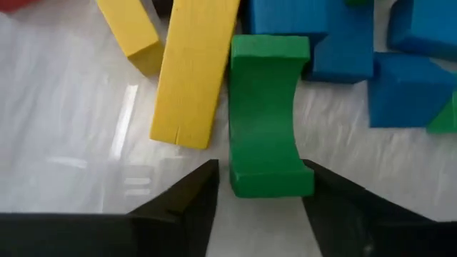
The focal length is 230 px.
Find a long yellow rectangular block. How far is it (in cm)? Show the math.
Position in the image: (191, 71)
Endpoints: (162, 64), (224, 75)
Apparent size = sqrt((224 - 162)^2 + (75 - 64)^2) = 63 px
Actual size ≈ 2.3 cm
Depth = focal length * actual size / apparent size = 230 * 2.3 / 63 = 8.4 cm
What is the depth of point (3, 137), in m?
0.10
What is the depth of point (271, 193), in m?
0.07
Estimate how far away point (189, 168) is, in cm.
11.0
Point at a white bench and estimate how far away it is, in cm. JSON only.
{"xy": [71, 128], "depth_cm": 10.6}
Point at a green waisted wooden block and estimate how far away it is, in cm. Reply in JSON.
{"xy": [268, 117], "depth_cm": 9.4}
